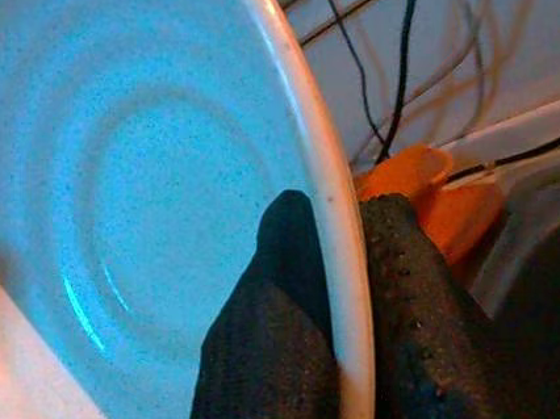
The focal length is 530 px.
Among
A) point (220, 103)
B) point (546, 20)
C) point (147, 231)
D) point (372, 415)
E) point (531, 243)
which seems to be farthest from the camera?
point (546, 20)

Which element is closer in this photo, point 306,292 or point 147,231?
point 306,292

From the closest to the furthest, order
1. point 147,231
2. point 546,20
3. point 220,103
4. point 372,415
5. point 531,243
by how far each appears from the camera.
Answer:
point 372,415 → point 220,103 → point 147,231 → point 531,243 → point 546,20

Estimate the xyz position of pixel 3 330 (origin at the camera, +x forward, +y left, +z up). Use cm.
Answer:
(15.1, 7.6, -3.3)

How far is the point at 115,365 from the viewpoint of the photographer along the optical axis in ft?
0.466

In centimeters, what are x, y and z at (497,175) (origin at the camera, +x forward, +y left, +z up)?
(44.2, -18.7, 2.9)

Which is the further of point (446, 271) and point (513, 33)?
point (513, 33)

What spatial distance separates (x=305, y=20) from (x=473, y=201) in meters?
0.262

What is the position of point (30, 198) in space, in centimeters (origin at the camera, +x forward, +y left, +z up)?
(14.6, 6.8, 0.3)

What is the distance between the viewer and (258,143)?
0.104 meters

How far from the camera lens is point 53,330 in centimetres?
14.9

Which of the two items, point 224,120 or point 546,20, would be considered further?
point 546,20

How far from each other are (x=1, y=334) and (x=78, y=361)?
0.95 inches

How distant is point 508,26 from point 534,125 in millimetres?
87

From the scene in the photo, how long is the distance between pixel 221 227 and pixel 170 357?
38 mm

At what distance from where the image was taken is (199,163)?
0.389 feet

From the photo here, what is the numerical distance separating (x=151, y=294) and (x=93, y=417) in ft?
0.117

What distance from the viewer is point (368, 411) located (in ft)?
0.203

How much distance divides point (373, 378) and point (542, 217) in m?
0.326

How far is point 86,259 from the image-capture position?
0.145 metres

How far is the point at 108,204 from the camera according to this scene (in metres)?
0.138

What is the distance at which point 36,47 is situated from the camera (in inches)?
5.05

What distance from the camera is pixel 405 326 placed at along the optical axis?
63mm
